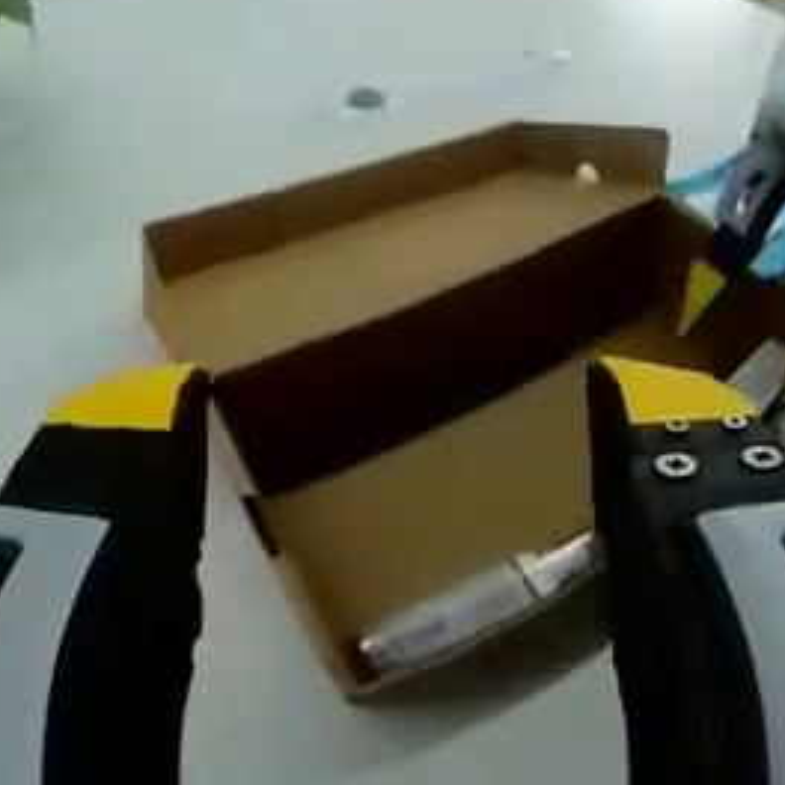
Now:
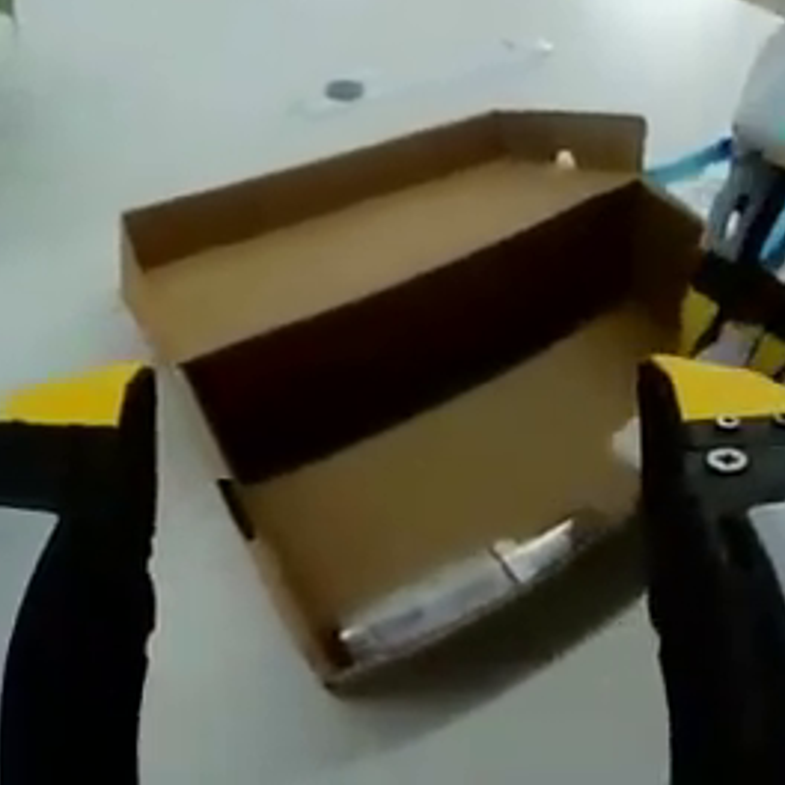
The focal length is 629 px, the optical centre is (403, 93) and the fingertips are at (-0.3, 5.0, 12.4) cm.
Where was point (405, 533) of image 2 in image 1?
[428, 546]
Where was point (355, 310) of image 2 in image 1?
[378, 326]
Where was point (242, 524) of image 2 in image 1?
[266, 541]
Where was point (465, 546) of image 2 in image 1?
[487, 559]
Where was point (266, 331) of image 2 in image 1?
[288, 348]
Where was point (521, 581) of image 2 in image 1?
[541, 594]
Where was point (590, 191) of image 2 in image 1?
[613, 207]
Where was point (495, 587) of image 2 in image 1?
[515, 600]
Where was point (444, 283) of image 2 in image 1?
[467, 299]
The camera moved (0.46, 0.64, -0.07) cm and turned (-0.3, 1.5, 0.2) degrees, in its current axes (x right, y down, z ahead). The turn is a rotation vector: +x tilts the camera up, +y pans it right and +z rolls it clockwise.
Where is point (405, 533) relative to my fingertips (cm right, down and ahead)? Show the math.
Same point in image 1: (428, 546)
Lens distortion: too large to triangulate
Depth ≈ 25.2 cm
Right of the camera ≈ 0.1 cm
Down from the camera ≈ 21.5 cm
From the fingertips = (right, down, depth) − fingertips = (0.1, 21.5, 25.2) − (-0.3, 5.0, 12.4) = (0.4, 16.5, 12.8) cm
If I closed now, would that point be between the fingertips? no
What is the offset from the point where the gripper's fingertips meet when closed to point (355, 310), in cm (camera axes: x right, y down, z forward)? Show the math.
Same point in image 1: (378, 326)
Lens distortion: too large to triangulate
Depth ≈ 28.5 cm
Right of the camera ≈ -2.3 cm
Down from the camera ≈ 10.3 cm
From the fingertips = (right, down, depth) − fingertips = (-2.3, 10.3, 28.5) − (-0.3, 5.0, 12.4) = (-2.0, 5.3, 16.1) cm
If I closed now, would that point be between the fingertips? no
